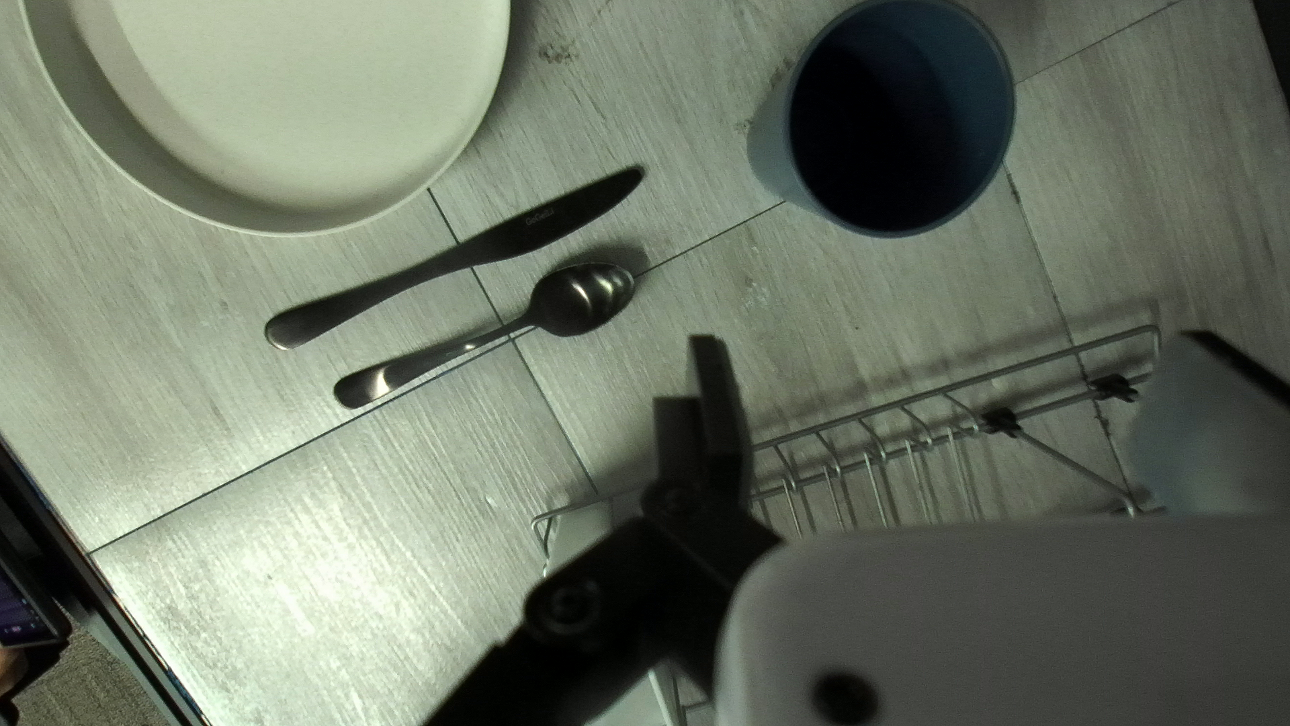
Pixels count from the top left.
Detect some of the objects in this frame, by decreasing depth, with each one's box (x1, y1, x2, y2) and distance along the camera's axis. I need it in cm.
- white wire dish rack: [532, 325, 1160, 726], 45.8 cm
- metal table knife: [265, 167, 643, 350], 42.3 cm
- metal spoon: [334, 263, 634, 409], 41.8 cm
- white plate: [26, 0, 509, 235], 40.7 cm
- blue cup: [748, 0, 1015, 237], 36.3 cm

